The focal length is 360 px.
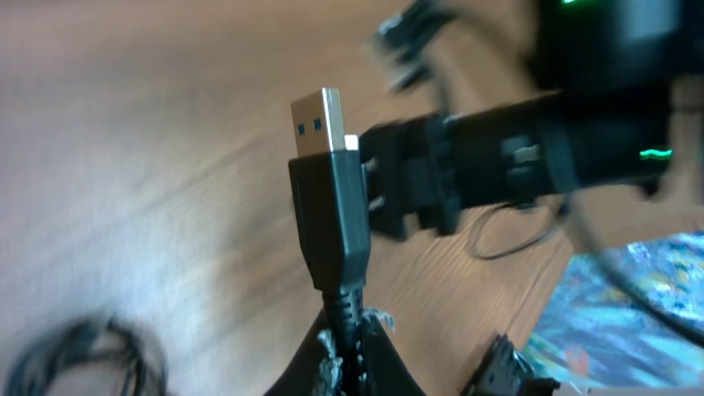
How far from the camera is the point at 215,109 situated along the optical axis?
491 mm

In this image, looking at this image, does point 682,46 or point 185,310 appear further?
point 185,310

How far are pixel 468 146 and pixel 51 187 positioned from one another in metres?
0.407

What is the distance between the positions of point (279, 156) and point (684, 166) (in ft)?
1.451

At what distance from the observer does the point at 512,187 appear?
7.57 inches

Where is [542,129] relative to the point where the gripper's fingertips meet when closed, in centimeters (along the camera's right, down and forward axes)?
(9.8, -6.9, 8.6)

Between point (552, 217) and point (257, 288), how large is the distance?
29.93 inches

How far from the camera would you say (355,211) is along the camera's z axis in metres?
0.085

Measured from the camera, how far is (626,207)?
78.8 centimetres

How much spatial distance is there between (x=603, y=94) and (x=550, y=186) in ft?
0.163

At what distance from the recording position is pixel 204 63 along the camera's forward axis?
1.660 feet

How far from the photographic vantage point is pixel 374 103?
0.672 m

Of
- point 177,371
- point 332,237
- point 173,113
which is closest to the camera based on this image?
point 332,237

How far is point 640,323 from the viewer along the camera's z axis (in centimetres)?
86.6

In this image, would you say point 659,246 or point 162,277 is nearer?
point 162,277

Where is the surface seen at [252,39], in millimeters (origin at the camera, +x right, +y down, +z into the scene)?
(-161, -255, 568)

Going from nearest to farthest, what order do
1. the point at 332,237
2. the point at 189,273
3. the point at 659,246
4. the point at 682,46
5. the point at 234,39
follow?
the point at 332,237 < the point at 682,46 < the point at 189,273 < the point at 234,39 < the point at 659,246

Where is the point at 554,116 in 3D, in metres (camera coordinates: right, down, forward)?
(0.102, -0.042, 0.180)

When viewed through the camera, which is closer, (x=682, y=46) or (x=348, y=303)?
(x=348, y=303)

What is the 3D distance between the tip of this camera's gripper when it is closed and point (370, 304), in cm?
43.8

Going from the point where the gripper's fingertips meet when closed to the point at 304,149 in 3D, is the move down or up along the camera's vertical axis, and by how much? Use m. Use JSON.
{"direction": "up", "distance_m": 0.046}

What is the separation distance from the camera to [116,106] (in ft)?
1.385

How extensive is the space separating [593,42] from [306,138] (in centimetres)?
14.2

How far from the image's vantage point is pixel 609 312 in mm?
907

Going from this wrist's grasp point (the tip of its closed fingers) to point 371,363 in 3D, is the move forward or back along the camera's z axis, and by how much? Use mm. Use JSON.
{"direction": "back", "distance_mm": 32}

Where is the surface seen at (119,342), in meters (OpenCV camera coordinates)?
(-0.229, 0.141, 0.347)

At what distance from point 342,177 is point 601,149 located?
0.507 ft
